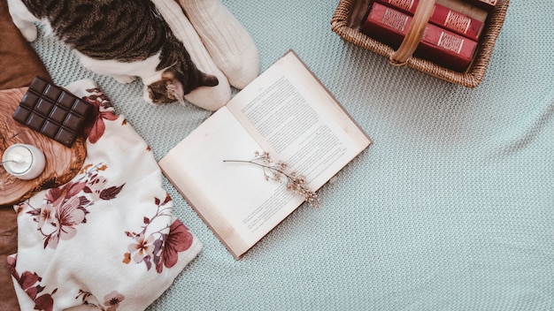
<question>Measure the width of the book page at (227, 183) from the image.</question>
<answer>Approx. 13.9 cm</answer>
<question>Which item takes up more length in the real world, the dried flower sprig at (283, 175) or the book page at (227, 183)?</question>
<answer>The book page</answer>
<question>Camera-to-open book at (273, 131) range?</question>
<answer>Approx. 93.8 cm</answer>
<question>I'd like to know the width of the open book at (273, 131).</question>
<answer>Approx. 28.7 cm</answer>
